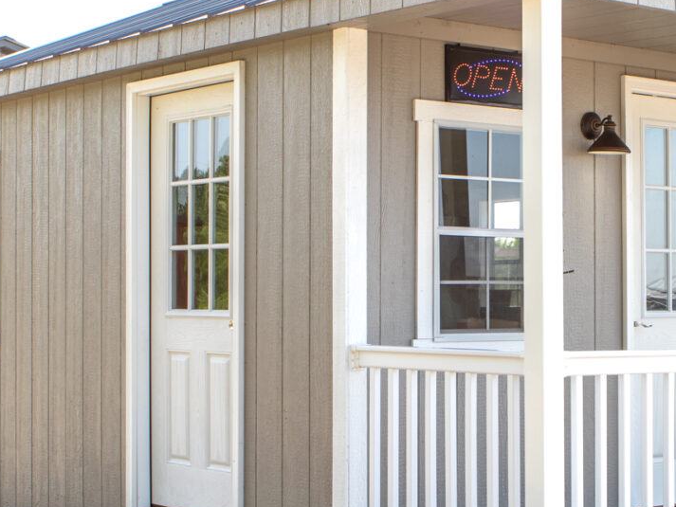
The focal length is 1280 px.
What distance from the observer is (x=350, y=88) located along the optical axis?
523 centimetres

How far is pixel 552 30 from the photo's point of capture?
4352mm

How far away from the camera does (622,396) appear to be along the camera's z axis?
4.63 metres

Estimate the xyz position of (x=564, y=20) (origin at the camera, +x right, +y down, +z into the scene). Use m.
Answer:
(0.96, -0.99, 5.35)

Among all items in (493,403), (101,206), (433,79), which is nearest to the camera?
(493,403)

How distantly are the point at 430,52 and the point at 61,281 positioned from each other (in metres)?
2.70

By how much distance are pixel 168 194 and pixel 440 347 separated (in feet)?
5.69

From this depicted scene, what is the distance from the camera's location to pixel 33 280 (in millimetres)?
7514

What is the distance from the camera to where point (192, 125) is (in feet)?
20.9

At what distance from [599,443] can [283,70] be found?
2.16 m

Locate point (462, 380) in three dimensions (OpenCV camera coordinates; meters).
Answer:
(0.58, 0.59, 5.93)

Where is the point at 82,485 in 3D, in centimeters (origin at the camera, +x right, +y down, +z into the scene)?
(-133, 123, 701)

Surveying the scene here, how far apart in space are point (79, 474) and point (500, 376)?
8.79 feet

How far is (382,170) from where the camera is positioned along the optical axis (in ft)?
18.0

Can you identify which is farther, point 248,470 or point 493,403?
point 248,470

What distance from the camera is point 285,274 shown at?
5587 millimetres

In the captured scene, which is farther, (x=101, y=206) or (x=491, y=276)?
(x=101, y=206)

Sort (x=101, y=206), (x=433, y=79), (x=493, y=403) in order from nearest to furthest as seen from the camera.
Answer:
(x=493, y=403), (x=433, y=79), (x=101, y=206)

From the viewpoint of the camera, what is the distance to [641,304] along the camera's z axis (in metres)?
6.14

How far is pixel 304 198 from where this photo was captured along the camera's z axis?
547 cm

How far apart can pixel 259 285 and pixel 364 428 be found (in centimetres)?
89

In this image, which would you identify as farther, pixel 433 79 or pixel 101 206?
pixel 101 206

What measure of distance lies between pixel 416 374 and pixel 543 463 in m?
0.84
